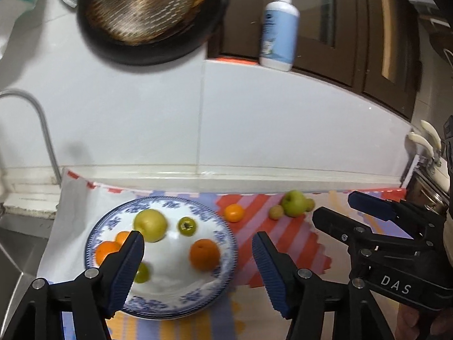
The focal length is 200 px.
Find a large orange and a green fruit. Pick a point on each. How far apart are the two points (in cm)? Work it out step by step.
Large orange: at (204, 253), depth ≈ 23.6 cm
Green fruit: at (151, 222), depth ≈ 26.3 cm
Difference in the image plane ≈ 8.0 cm
Depth difference = 26.3 − 23.6 = 2.7 cm
Distance = √(difference in the image plane² + depth difference²) = √(8.0² + 2.7²) = 8.4 cm
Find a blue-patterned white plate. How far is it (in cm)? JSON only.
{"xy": [176, 291], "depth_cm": 21.7}
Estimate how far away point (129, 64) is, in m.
0.247
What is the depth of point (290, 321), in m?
0.181
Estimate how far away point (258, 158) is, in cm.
36.2
